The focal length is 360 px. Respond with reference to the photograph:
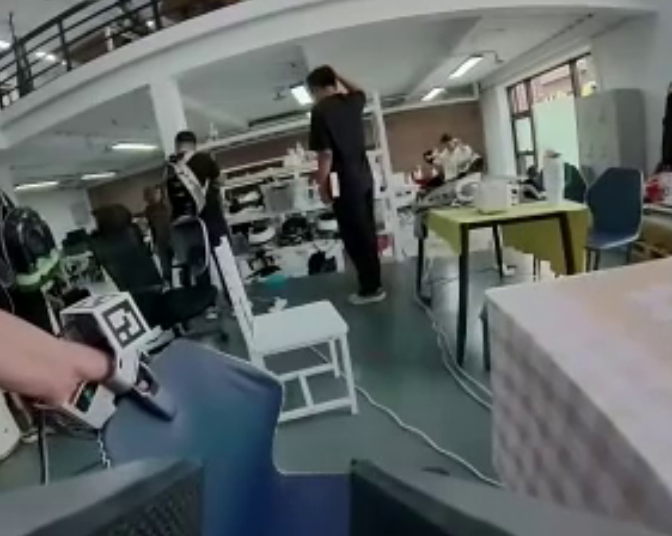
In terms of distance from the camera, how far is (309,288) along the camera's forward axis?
3474mm

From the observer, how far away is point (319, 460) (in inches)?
50.99

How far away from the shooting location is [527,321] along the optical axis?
601 mm

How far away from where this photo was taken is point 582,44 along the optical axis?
412.7 cm

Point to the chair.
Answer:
(266, 520)

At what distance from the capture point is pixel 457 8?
295.2 cm

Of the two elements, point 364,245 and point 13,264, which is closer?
point 13,264

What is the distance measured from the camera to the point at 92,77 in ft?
10.013

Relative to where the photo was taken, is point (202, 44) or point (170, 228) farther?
point (202, 44)

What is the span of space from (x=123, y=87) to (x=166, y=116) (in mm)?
606

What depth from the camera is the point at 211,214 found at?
2.684 metres

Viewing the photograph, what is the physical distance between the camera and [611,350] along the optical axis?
1.538 ft

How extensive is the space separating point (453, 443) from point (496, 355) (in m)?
0.759

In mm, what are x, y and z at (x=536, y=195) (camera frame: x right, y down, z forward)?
(1025, -374, 1756)

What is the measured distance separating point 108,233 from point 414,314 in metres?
2.092

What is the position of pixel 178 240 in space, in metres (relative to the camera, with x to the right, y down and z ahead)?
(-1.182, -0.218, 2.563)

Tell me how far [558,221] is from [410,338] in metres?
1.042

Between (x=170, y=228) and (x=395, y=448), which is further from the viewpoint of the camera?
(x=170, y=228)
